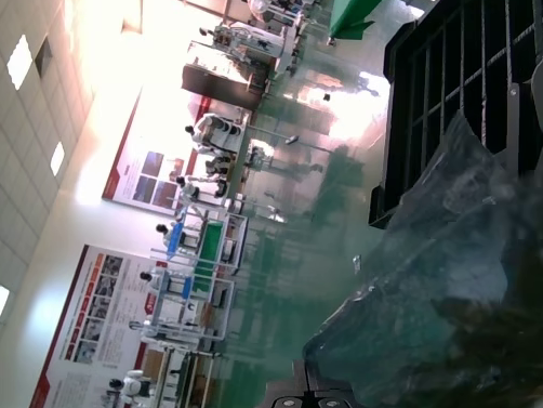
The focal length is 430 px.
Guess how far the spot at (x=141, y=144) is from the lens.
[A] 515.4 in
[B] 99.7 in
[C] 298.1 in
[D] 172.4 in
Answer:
C
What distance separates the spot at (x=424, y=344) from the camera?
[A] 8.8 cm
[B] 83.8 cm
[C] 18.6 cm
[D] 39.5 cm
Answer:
C
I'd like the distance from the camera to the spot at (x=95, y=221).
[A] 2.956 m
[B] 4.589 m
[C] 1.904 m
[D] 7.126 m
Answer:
D
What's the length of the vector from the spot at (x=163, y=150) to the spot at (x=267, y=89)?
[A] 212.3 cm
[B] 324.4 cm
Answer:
A
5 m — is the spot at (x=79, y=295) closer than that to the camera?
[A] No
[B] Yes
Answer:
A
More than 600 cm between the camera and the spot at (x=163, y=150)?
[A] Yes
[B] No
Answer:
A
